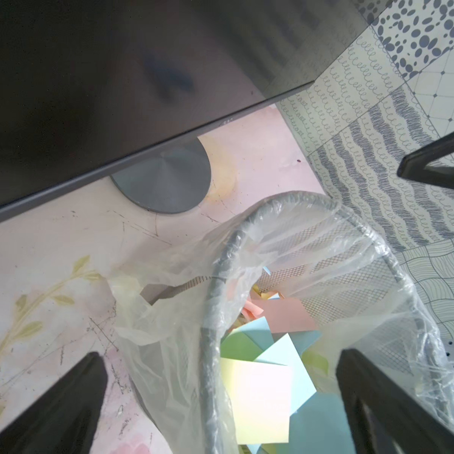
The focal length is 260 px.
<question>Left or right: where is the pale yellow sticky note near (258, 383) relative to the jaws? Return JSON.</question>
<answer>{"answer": "right"}</answer>
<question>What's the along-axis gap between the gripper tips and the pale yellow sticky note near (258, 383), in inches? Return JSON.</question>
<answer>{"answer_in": 2.6}</answer>
